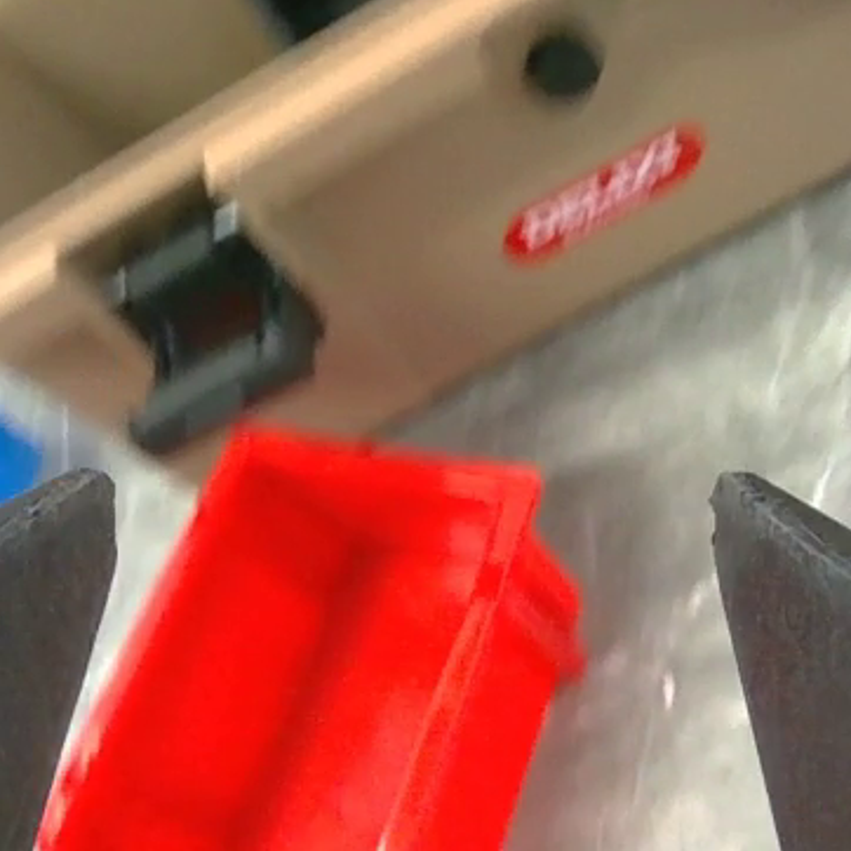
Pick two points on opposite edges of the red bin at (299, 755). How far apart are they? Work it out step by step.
Physical size ≈ 13.2 cm
Edge pixels: (116, 673), (537, 734)
Apparent size = √((537 − 116)² + (734 − 673)²) = 425 px
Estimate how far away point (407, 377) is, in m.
0.40
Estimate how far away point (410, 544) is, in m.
0.38
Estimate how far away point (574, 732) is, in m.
0.33
